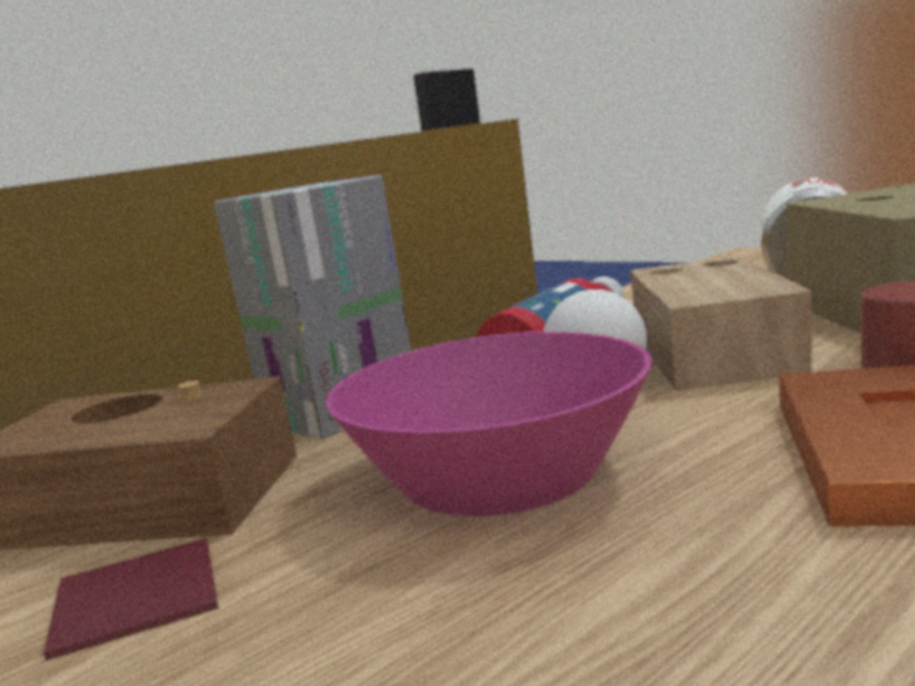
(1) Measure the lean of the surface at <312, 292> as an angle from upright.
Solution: 0°
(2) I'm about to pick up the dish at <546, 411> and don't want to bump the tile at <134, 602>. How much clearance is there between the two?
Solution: 0.072 m
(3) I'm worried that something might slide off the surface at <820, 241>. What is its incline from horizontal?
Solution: 90°
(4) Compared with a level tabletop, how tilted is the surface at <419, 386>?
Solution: 61°
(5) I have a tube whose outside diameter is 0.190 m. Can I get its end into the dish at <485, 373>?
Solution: no
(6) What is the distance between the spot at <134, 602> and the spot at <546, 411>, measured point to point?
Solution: 0.206 m
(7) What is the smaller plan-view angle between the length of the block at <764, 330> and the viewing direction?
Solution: 4°
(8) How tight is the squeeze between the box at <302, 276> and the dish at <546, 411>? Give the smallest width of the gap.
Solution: 0.051 m
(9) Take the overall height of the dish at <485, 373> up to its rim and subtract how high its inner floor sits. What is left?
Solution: 0.045 m
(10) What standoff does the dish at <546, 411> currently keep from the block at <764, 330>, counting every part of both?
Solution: 0.058 m
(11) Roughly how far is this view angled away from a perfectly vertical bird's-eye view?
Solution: 77°
